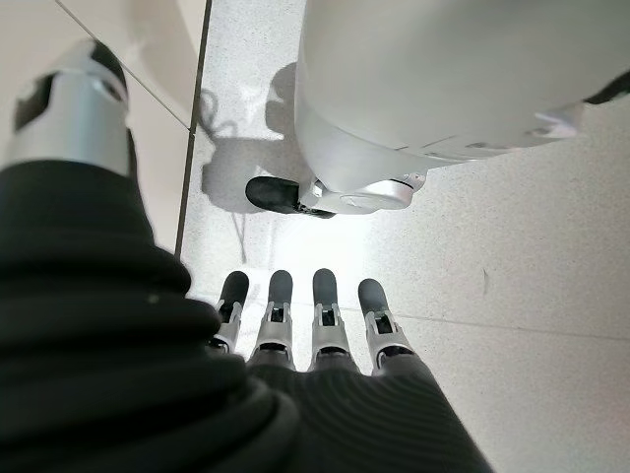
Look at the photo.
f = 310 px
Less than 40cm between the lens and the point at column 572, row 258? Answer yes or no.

no

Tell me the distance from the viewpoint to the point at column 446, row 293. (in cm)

64.0cm

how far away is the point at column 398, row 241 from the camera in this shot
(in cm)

63.0cm

